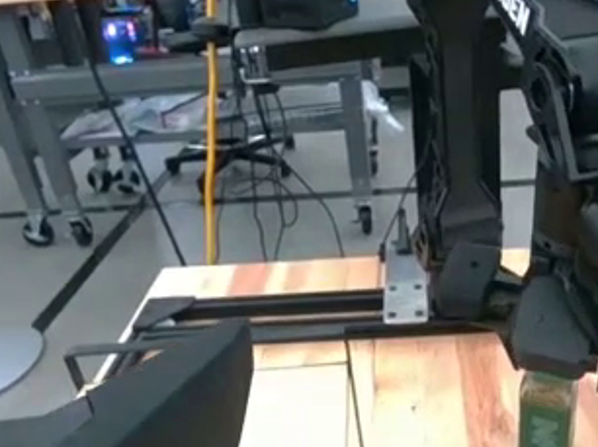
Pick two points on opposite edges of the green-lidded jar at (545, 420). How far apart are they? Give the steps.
Physical size ≈ 4.2 cm
Edges: (521, 418), (573, 424)
Size in the image = √((573 - 521)² + (424 - 418)²) = 52 px
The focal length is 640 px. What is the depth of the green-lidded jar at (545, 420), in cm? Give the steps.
Distance from the camera = focal length · physical size / size in the image = 640 · 4.2 / 52 = 51.7 cm
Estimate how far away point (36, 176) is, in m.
2.55
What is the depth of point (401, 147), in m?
3.17
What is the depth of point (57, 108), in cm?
249.4
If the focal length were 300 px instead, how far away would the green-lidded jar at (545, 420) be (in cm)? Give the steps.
Distance from the camera = focal length · physical size / size in the image = 300 · 4.2 / 52 = 24.2 cm
